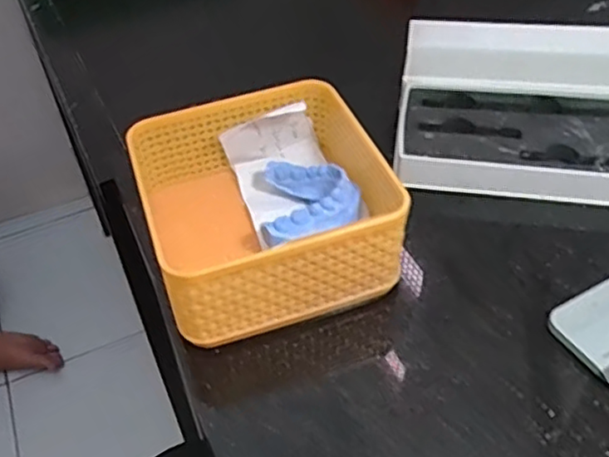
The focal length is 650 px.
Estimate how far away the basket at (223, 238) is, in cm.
37.6
